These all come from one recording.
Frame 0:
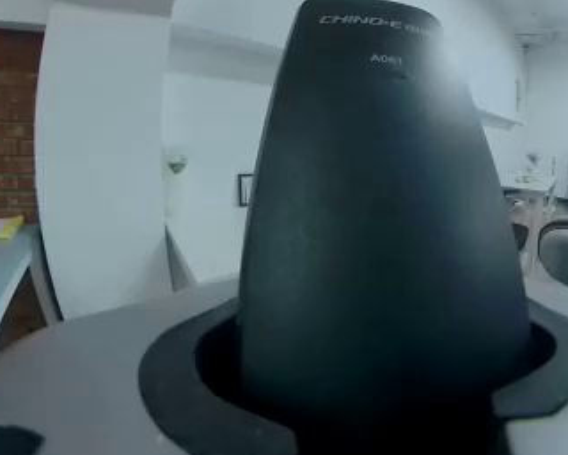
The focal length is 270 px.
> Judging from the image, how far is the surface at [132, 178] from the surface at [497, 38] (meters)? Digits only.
3.884
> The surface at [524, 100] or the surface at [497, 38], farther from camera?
surface at [524, 100]
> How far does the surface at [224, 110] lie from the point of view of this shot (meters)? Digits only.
1.132
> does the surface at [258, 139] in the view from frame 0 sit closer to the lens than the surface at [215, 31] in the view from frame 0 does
no
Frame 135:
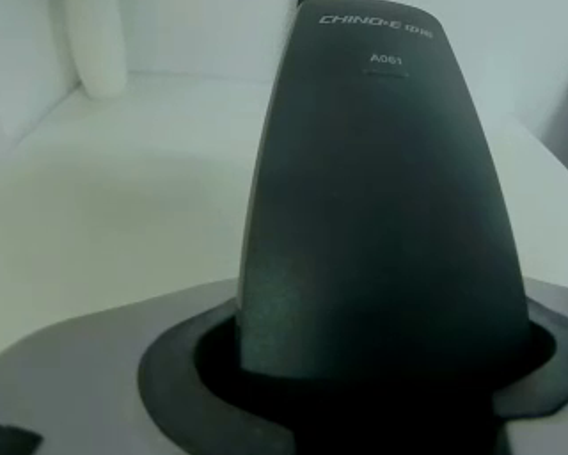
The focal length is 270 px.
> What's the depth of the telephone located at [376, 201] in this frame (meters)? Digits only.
0.077
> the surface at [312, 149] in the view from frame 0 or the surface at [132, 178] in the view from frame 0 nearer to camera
surface at [312, 149] in the view from frame 0
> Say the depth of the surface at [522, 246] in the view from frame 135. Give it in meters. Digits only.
0.215
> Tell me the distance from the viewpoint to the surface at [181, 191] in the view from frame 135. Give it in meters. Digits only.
0.261
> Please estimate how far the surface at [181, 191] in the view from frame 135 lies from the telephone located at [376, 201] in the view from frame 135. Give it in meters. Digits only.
0.223
